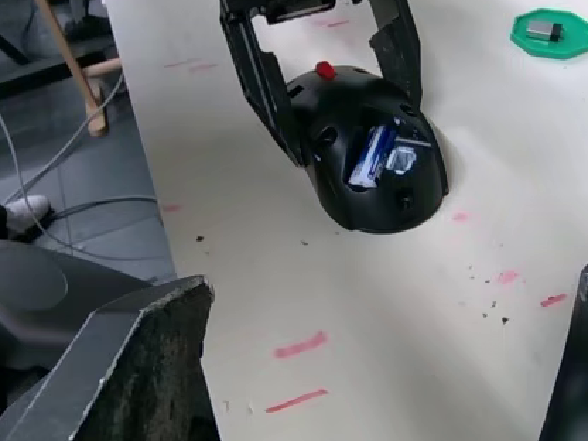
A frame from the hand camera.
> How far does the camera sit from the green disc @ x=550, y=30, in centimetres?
About 30.5 cm from the camera.
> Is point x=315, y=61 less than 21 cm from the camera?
No
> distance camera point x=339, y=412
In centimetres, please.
That's 18.9 cm.
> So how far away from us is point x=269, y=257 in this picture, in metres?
Around 0.238 m.
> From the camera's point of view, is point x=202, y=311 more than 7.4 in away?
No
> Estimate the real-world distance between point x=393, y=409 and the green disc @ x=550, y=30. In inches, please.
Roughly 9.4 in.
